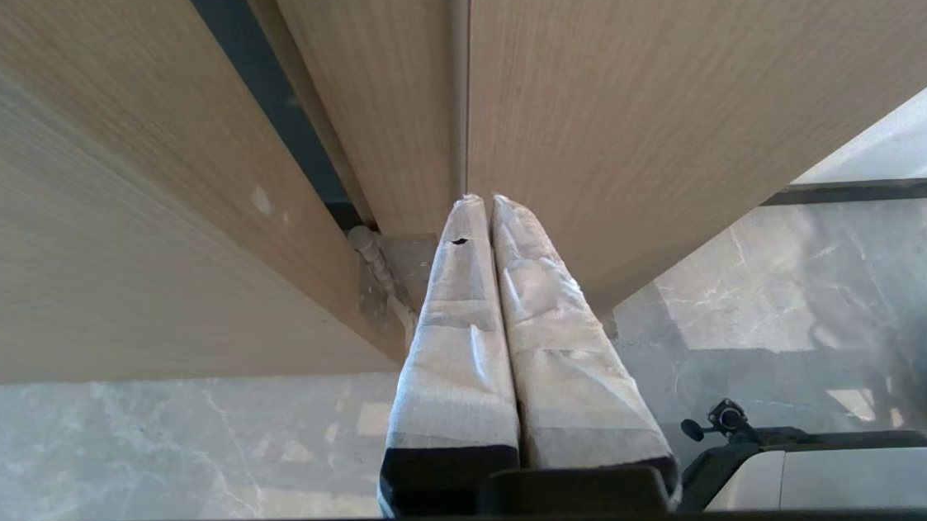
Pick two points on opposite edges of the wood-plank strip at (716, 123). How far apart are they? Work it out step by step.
Real size ≈ 18.0 cm
Opposite edges: (470, 123), (872, 123)
Size in the image = 872 − 470 = 402 px
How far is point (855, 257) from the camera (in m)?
0.720
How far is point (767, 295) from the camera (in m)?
0.708
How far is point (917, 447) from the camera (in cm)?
41.9
